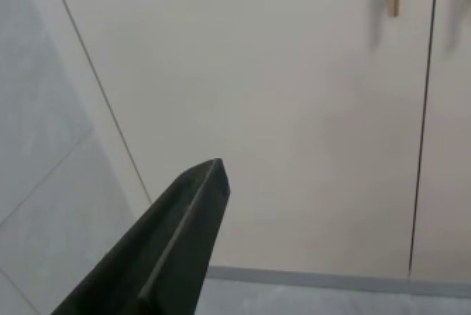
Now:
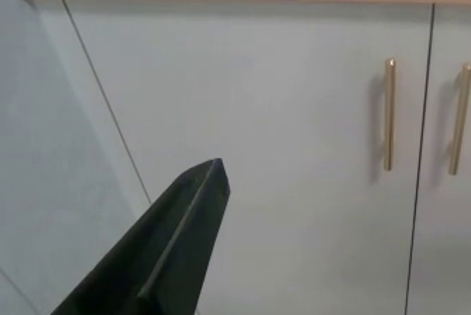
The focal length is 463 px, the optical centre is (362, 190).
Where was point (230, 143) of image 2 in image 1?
out of view
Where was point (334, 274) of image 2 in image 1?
[328, 189]
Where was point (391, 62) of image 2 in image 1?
out of view
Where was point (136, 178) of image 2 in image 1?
[83, 55]
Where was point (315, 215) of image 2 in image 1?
[303, 101]
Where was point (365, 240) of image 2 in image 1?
[365, 138]
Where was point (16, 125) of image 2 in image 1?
out of view
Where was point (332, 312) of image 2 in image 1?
[326, 244]
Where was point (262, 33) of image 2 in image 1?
out of view
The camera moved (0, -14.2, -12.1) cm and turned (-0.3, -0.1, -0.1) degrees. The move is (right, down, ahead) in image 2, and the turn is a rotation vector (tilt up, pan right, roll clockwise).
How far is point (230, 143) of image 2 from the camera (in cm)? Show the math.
In image 1: out of view, so can't triangulate
Depth ≈ 58.2 cm
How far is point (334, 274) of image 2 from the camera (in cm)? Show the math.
In image 1: (328, 189)
Lens distortion: small
Without the rotation = (328, 189) rotated by (0.3, 0.1, 0.1) degrees = (329, 187)
Shift in y = 187 - 274 = -87 px
Pixels from centre = 187 - 190 = -3 px
Depth = (focal length · move down - pixels from centre · move ahead) / shift = (463 · (-14.2) - (-3) · (-12.1)) / (-87) = (-6574.6 - 36.3) / (-87) = -6610.9 / (-87) = 76.0 cm
